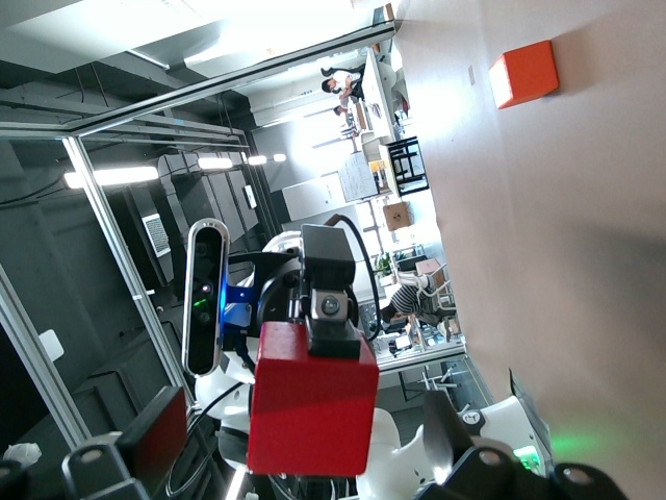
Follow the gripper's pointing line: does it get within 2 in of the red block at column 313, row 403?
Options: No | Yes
Yes
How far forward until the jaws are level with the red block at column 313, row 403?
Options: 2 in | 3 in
2 in
